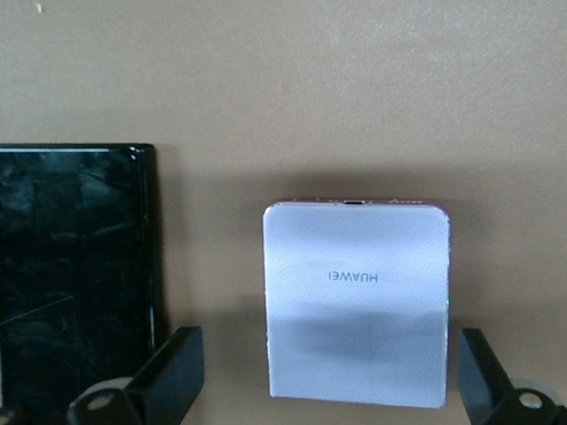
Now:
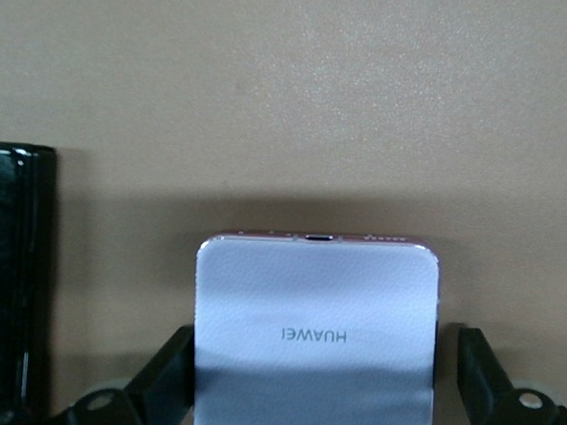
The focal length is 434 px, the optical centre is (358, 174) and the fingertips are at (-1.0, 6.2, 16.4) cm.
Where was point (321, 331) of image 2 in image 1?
[358, 273]
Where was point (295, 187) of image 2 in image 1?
[333, 163]
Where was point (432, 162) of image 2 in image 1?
[443, 136]
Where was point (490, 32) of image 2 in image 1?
[487, 23]
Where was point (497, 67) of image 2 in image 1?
[495, 53]
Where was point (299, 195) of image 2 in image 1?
[337, 169]
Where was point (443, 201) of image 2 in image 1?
[454, 168]
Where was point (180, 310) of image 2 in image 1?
[253, 261]
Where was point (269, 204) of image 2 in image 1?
[314, 177]
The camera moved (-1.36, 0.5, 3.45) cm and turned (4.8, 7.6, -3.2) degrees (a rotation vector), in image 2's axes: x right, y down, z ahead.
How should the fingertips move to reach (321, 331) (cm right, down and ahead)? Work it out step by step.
Match in image 1: (358, 273)
Lens distortion: small
With the camera's turn undone = (358, 273) rotated by (-4.8, -7.6, 3.2) degrees = (293, 312)
Parallax in x = 293 - 321 = -28 px
Pixels from centre = 293 - 358 = -65 px
Depth = (focal length * move right - pixels from centre * move ahead) / parallax = (434 * (-1.36) - (-65) * 3.45) / (-28) = (-590.24 - (-224.25)) / (-28) = -365.99 / (-28) = 13.1 cm
Right of the camera = (x - centre x) * depth / focal length = (321 - 358) * 13.1 / 434 = -1.1 cm
Down from the camera = (y - centre y) * depth / focal length = (331 - 174) * 13.1 / 434 = 4.7 cm
From the fingertips = (right, down, depth) - fingertips = (-1.1, 4.7, 13.1) - (-1.0, 6.2, 16.4) = (-0.1, -1.5, -3.3) cm
Would the fingertips close on that exact spot? maybe
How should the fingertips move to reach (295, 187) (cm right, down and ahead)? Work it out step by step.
Match in image 1: (333, 163)
Lens distortion: small
With the camera's turn undone = (333, 163) rotated by (-4.8, -7.6, 3.2) degrees = (274, 197)
Parallax in x = 274 - 295 = -21 px
Pixels from centre = 274 - 358 = -84 px
Depth = (focal length * move right - pixels from centre * move ahead) / parallax = (434 * (-1.36) - (-84) * 3.45) / (-21) = (-590.24 - (-289.8)) / (-21) = -300.44 / (-21) = 14.3 cm
Right of the camera = (x - centre x) * depth / focal length = (295 - 358) * 14.3 / 434 = -2.1 cm
Down from the camera = (y - centre y) * depth / focal length = (187 - 174) * 14.3 / 434 = 0.4 cm
From the fingertips = (right, down, depth) - fingertips = (-2.1, 0.4, 14.3) - (-1.0, 6.2, 16.4) = (-1.1, -5.8, -2.1) cm
Would the fingertips close on that exact spot? no
